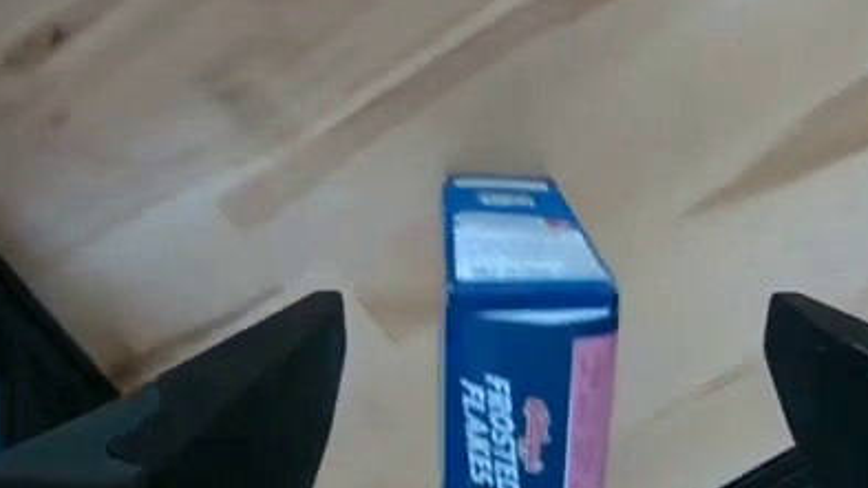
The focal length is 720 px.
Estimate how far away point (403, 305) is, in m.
0.294
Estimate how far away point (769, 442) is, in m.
0.322
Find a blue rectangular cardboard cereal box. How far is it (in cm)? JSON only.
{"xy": [528, 358], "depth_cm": 16.3}
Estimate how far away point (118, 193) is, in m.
0.275
